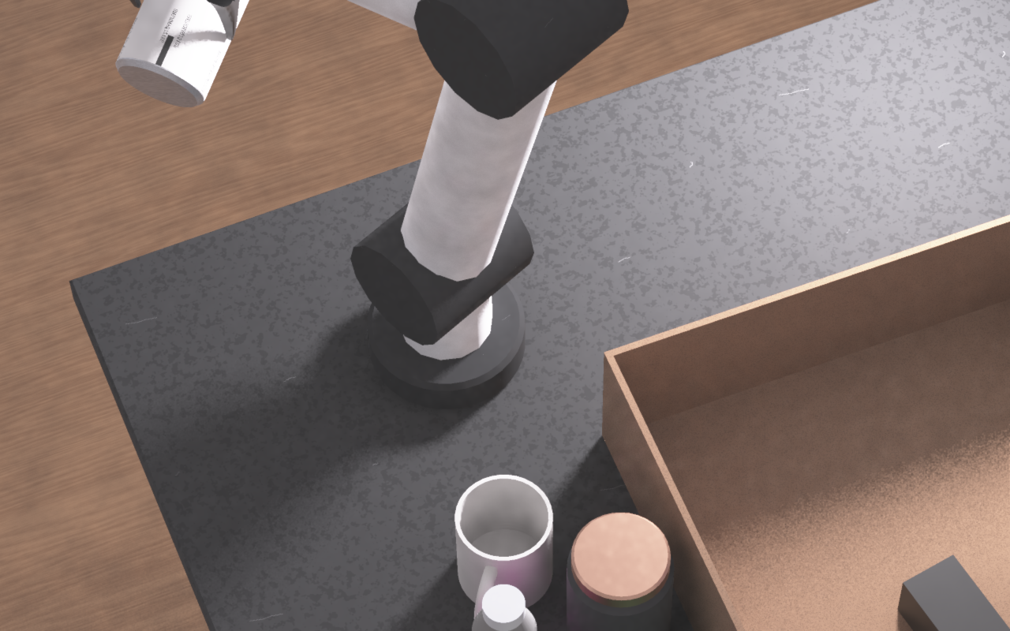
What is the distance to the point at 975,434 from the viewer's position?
7.935 ft

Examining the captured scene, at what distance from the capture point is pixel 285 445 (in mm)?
2426

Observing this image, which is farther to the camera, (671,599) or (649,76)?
(649,76)

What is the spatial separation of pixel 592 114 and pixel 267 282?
30.5 cm

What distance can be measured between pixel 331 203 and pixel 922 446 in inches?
20.18

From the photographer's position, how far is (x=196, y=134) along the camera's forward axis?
375.1 cm

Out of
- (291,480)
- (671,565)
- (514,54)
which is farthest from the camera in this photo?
(291,480)

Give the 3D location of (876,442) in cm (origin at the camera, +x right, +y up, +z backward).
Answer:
(28.3, -9.7, -241.6)

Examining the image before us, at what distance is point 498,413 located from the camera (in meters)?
2.44

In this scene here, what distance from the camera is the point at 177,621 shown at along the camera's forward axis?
11.167 feet

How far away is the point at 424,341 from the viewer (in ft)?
7.74

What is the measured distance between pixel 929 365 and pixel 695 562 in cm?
30.6

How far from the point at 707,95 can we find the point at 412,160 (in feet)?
3.81

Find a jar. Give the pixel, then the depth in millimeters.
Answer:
(619, 576), 2233 millimeters

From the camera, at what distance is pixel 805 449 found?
241.4 cm

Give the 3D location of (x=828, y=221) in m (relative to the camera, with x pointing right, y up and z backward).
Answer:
(0.258, 0.075, -2.530)

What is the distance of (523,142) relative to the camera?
83.61 inches

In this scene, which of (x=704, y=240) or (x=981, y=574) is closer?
(x=981, y=574)
